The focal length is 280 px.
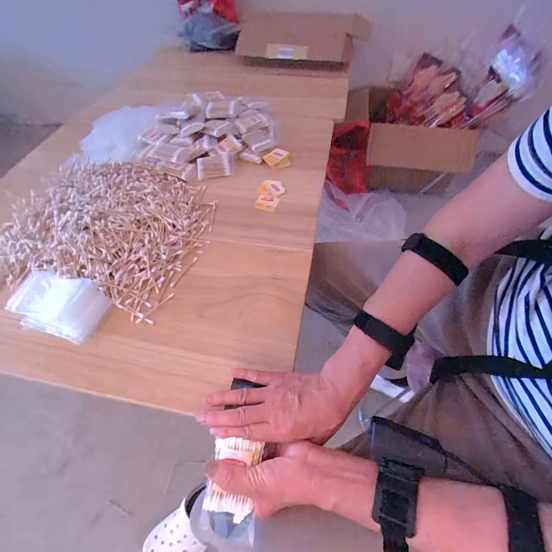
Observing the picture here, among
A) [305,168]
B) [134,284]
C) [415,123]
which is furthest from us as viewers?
[415,123]

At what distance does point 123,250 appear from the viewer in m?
0.504

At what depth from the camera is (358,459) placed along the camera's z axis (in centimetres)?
30.5

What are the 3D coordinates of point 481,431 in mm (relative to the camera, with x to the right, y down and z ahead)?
(239, 181, 331)

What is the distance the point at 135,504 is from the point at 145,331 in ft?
1.924

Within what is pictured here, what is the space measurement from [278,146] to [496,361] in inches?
23.66

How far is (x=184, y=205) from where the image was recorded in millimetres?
583

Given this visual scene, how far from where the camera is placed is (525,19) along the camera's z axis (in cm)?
92.8

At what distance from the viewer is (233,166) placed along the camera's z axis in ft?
2.190

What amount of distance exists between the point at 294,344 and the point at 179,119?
0.649 meters

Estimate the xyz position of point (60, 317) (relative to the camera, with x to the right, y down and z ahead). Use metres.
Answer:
(-0.335, 0.064, 0.441)

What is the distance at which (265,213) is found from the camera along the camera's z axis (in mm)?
581

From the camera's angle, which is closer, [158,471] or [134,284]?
[134,284]

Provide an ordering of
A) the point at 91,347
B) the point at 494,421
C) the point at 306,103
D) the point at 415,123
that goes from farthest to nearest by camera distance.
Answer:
the point at 415,123
the point at 306,103
the point at 91,347
the point at 494,421

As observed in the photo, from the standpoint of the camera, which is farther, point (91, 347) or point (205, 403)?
point (91, 347)

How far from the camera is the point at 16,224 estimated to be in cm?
54.2

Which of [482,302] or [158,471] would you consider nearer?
[482,302]

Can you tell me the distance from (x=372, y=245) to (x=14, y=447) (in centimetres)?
110.4

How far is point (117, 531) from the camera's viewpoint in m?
0.693

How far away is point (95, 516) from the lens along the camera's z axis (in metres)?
0.715

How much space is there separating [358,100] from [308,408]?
47.11 inches

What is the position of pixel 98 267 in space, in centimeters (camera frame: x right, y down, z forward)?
(-29.8, -1.5, 47.8)

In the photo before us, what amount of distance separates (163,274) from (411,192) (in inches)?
44.85
